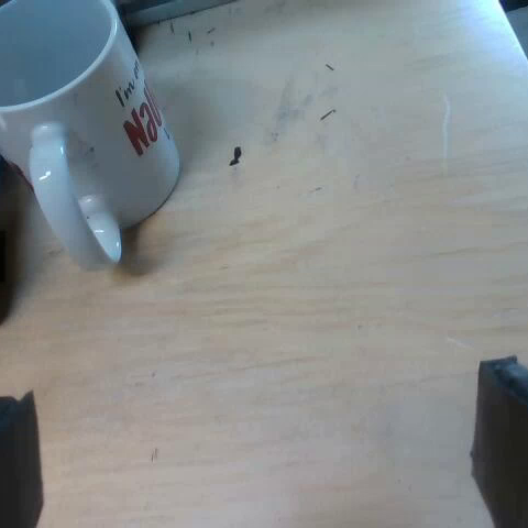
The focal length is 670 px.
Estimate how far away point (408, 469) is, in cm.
26.0
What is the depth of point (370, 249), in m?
0.316
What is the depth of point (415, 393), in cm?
27.4
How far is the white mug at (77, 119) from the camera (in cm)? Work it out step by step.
Physical size ≈ 7.4 cm
Endpoints: (15, 165), (143, 73)
Size in the image = √((143 − 15)² + (165 − 73)²) = 158 px
Distance = focal length × physical size / size in the image = 670 × 7.4 / 158 = 31.4 cm
